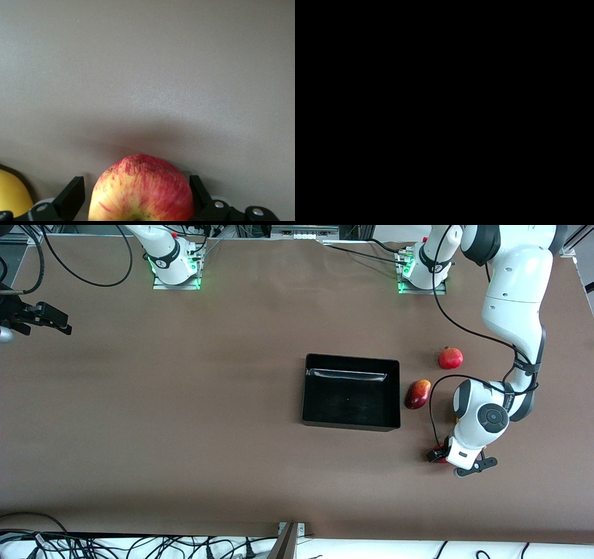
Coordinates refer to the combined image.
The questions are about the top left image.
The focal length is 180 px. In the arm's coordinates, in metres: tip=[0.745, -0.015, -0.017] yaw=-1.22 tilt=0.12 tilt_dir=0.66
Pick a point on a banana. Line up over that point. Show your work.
Banana: pixel (12, 195)
Going straight down, the gripper lands at: (137, 180)
Offset right in the image ≈ -0.097 m
Offset up in the image ≈ -0.002 m
Image right, in the arm's axes = (cos(yaw), sin(yaw)) = (cos(-1.22), sin(-1.22)) = (0.344, -0.939)
Image up, in the arm's axes = (-sin(yaw), cos(yaw)) = (0.939, 0.344)
Move = offset right · image right + offset up · image up = -0.097 · (0.344, -0.939) + (-0.002) · (0.939, 0.344) = (-0.035, 0.090) m
Goal = tip + move = (0.745, -0.015) + (-0.035, 0.090) = (0.710, 0.075) m
Distance to move = √((-0.035)² + 0.090²) = 0.097 m
Already lined up (within 0.02 m)? 0.097 ≥ 0.02, so no
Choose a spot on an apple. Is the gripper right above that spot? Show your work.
Apple: pixel (140, 191)
Going straight down, the gripper lands at: (137, 180)
Offset right in the image ≈ 0.008 m
Offset up in the image ≈ 0.014 m (measured in the arm's xy plane; from this camera angle, the point appears below the landing spot)
Image right, in the arm's axes = (cos(yaw), sin(yaw)) = (cos(-1.22), sin(-1.22)) = (0.344, -0.939)
Image up, in the arm's axes = (-sin(yaw), cos(yaw)) = (0.939, 0.344)
Move = offset right · image right + offset up · image up = 0.008 · (0.344, -0.939) + 0.014 · (0.939, 0.344) = (0.016, -0.003) m
Goal = tip + move = (0.745, -0.015) + (0.016, -0.003) = (0.761, -0.018) m
Distance to move = √(0.016² + (-0.003)²) = 0.016 m
Lined up (within 0.02 m)? 0.016 < 0.02, so yes
